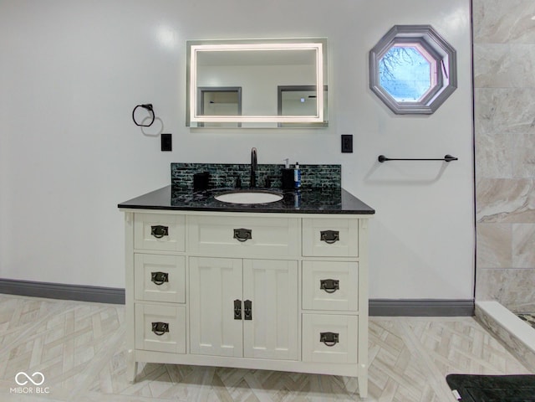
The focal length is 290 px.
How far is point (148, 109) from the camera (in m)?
1.895
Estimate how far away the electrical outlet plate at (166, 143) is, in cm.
190.7
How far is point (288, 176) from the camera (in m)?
1.755
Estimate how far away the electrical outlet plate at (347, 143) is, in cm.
180.8
